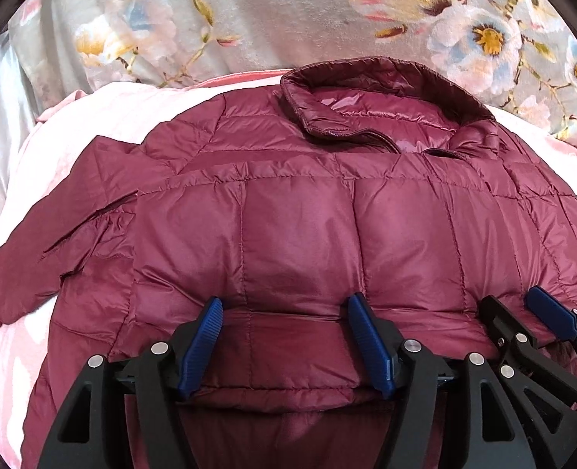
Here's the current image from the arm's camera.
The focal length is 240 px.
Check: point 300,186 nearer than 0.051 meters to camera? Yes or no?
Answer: no
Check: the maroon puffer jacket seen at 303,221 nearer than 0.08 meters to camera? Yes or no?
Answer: no
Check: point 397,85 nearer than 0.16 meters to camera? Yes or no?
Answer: no
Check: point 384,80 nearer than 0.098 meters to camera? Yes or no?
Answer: no
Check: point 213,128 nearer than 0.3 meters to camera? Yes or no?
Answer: yes
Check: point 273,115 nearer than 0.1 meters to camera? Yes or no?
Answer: no
